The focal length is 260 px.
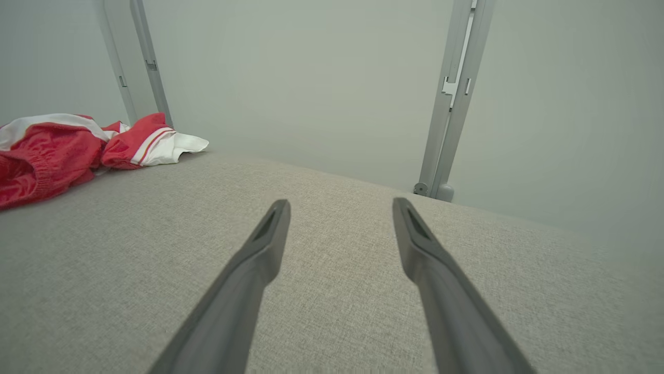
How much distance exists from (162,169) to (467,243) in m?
0.443

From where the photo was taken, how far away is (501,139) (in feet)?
1.716

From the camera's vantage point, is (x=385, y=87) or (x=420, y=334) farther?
(x=385, y=87)

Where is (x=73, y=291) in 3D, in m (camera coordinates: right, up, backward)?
(-0.206, -0.085, -0.195)

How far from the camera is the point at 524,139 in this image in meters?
0.507

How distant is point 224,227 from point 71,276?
13.0 cm

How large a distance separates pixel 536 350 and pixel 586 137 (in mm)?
496

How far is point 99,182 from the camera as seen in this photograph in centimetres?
36.9

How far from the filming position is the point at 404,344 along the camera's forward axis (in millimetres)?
170

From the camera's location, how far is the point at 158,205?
0.306 metres

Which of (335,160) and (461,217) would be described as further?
(335,160)

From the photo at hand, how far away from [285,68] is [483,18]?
0.450 m

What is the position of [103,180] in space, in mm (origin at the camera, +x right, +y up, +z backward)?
(-342, 8, -375)

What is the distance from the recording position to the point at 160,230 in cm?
26.4

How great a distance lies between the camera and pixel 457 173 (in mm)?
583

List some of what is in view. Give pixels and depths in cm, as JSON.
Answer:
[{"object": "garment", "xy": [47, 156], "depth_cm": 32.2}]

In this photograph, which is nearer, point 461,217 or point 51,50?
point 461,217

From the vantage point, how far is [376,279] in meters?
0.216
